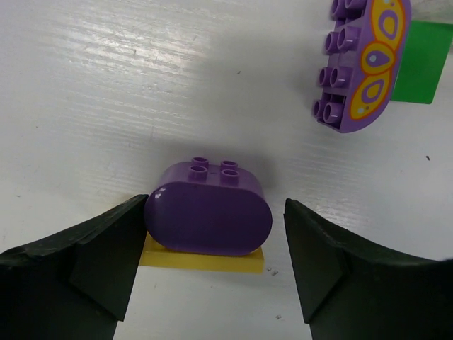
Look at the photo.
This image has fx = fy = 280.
**From the camera's view, which way should the green lego brick at (x=428, y=42) not be slid if it is meant to get closer to the yellow lego at (x=156, y=255) sideways: left or right?**
right

**With y measured upward from the image's bottom edge, which of the green lego brick at (x=428, y=42) or the yellow lego at (x=156, y=255) comes first when sorting by y ascending?**
the yellow lego

**Reading the image from right to left, which do you come to first, the green lego brick at (x=428, y=42) or the yellow lego at (x=156, y=255)?**
the green lego brick

